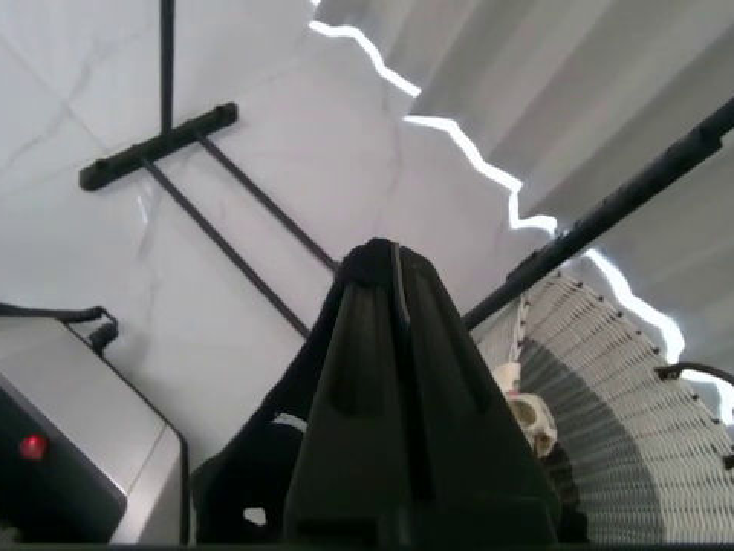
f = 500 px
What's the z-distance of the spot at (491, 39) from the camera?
Looks like 123.4 cm.

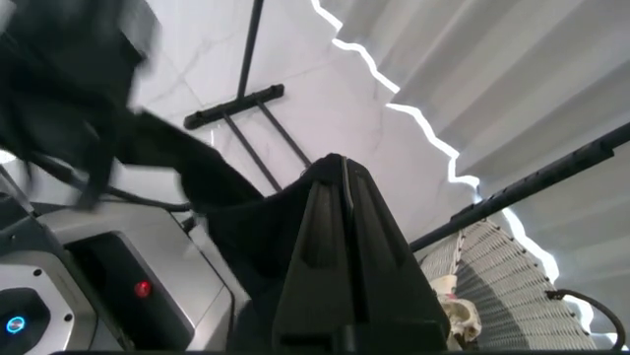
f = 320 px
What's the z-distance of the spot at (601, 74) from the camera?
Looks like 89.4 cm.

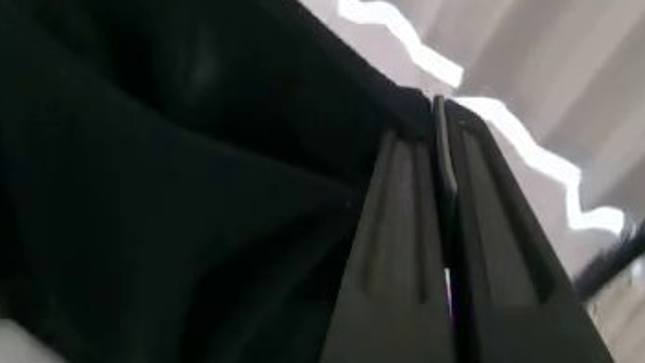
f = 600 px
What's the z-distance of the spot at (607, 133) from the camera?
Looks like 132.9 cm.

